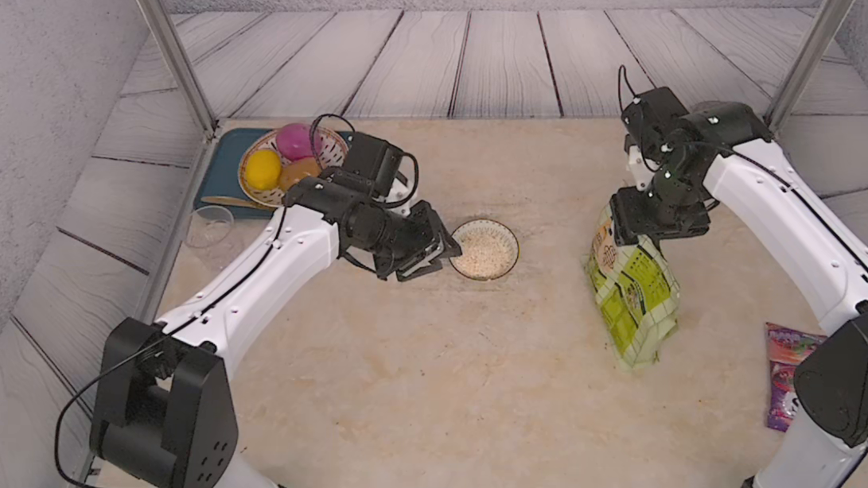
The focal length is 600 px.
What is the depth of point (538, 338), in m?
0.94
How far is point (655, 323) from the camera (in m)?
0.80
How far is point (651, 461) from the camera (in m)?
0.82
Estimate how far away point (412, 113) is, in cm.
126.7
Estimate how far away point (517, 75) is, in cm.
118.3
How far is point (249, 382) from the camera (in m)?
0.90
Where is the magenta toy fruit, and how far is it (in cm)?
(294, 141), 111.7 cm
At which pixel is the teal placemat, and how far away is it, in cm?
(219, 177), 113.7 cm
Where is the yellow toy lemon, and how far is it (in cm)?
(263, 166), 109.4 cm
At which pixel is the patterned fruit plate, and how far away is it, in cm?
(332, 140), 116.2 cm
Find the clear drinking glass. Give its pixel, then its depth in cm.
(206, 226), 103.0 cm
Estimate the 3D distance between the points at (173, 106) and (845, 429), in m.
1.13
